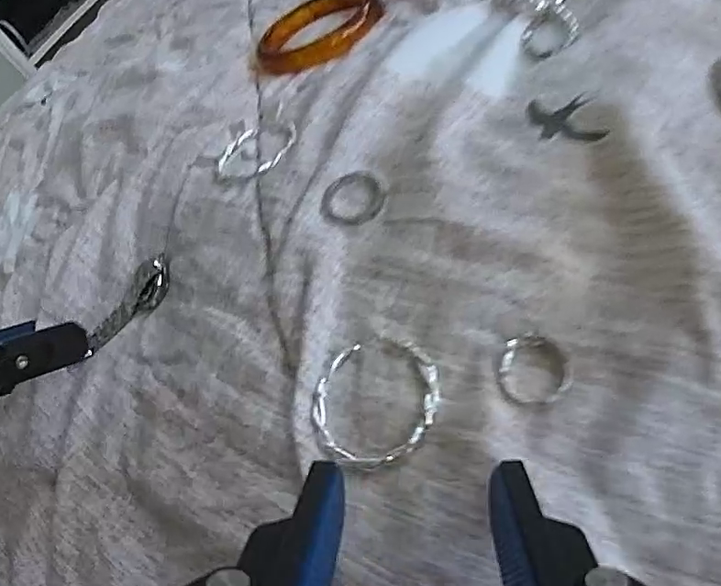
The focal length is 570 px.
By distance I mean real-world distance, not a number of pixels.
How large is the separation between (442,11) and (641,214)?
0.159 meters

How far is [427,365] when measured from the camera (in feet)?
0.505

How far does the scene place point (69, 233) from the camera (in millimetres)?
297

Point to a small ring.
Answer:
(534, 370)

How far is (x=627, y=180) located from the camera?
147 mm

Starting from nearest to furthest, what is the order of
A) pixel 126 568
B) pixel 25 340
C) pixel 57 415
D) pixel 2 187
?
1. pixel 126 568
2. pixel 25 340
3. pixel 57 415
4. pixel 2 187

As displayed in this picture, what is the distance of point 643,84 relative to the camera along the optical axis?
163 millimetres

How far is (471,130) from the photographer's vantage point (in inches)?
7.37

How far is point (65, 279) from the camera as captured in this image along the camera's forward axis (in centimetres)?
27.4

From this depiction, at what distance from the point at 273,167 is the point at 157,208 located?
7.0 centimetres

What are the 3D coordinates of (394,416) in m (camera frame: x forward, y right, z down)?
(0.151, 0.009, 0.034)

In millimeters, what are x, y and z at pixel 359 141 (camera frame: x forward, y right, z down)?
(209, -1, -57)

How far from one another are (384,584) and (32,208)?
0.362 meters

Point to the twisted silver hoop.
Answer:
(376, 405)

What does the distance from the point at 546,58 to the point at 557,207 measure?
77mm

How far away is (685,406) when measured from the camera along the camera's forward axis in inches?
4.45

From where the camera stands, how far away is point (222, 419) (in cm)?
18.4

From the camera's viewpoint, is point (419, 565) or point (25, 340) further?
point (25, 340)

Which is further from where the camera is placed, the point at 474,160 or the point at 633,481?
the point at 474,160
